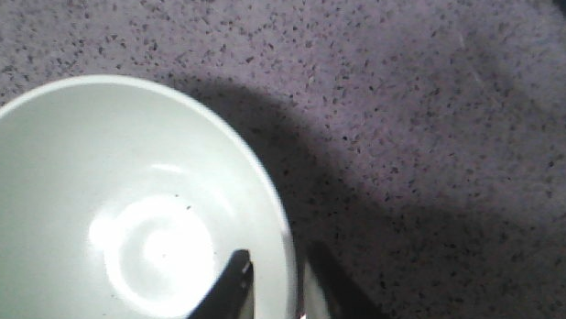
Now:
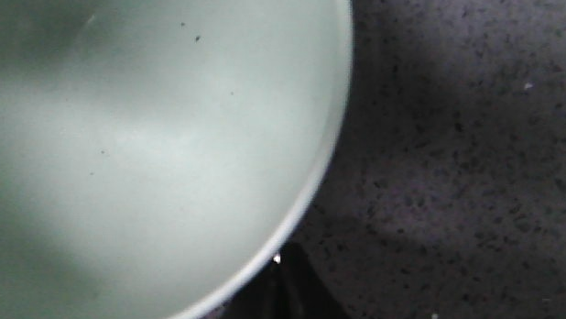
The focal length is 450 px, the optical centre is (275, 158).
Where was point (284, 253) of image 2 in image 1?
on the gripper
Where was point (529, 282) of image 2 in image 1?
out of view
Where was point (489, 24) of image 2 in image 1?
[404, 208]
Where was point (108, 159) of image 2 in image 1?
[111, 309]
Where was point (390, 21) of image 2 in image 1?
[332, 200]
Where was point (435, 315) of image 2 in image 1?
out of view
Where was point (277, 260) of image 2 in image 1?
on the gripper
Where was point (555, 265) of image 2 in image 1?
out of view
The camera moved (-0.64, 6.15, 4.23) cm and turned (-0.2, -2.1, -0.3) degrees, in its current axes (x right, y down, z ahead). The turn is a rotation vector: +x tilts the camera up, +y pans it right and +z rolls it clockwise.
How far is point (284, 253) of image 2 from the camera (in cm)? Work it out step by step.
Same point in image 1: it moves with the camera, so can't triangulate
Estimated depth ≈ 10.7 cm
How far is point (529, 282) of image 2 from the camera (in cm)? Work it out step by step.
Same point in image 1: out of view, so can't triangulate
Estimated depth ≈ 13.2 cm
